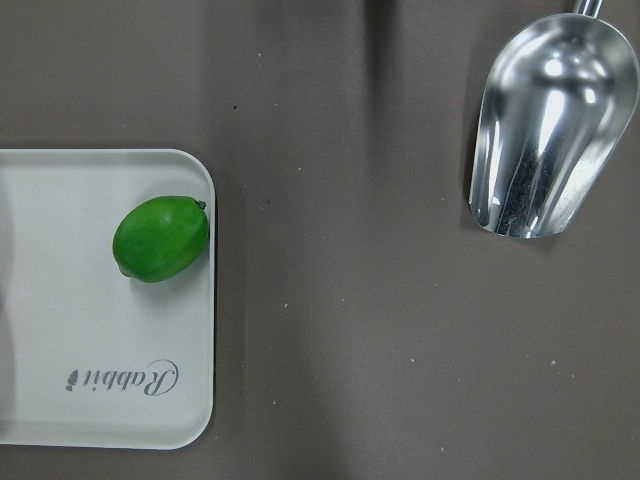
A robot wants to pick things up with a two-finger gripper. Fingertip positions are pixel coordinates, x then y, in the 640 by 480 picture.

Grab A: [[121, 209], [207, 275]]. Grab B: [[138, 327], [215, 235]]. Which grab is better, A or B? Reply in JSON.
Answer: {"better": "A", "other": "slips"}

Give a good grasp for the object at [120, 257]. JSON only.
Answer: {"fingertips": [[166, 182], [168, 296]]}

